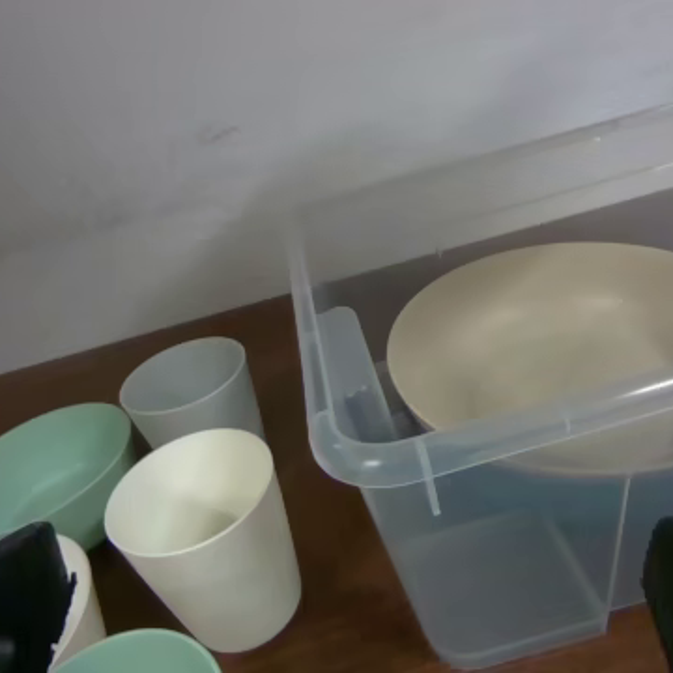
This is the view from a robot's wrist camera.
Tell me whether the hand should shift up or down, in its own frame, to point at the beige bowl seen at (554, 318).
For pointing at the beige bowl seen at (554, 318), the required vertical shift in the gripper's frame is down.
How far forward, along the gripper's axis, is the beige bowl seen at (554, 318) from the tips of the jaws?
Ignoring sideways offset, the beige bowl seen at (554, 318) is ahead of the fingertips along the gripper's axis by 29.5cm.
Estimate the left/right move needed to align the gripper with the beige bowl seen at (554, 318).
Seen from the wrist camera, the beige bowl seen at (554, 318) is offset from the fingertips by 12.6cm to the right.
